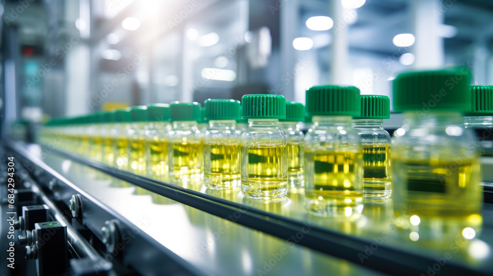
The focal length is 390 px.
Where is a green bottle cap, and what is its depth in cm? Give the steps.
Position in the image: (433, 90)
Edge pixels: (392, 93), (468, 87)
Apparent span = √((468 - 392)² + (93 - 87)²) = 76 px
Physical span ≈ 2.3 cm
Depth = focal length · physical span / apparent span = 390 · 2.3 / 76 = 11.8 cm
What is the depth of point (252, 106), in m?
0.176
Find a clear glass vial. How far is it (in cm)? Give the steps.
Position in the image: (435, 159)
Edge pixels: (430, 72), (439, 242)
Apparent span = √((439 - 430)² + (242 - 72)²) = 170 px
Physical span ≈ 5.2 cm
Depth = focal length · physical span / apparent span = 390 · 5.2 / 170 = 11.9 cm
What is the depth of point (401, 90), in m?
0.122
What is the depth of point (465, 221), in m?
0.118
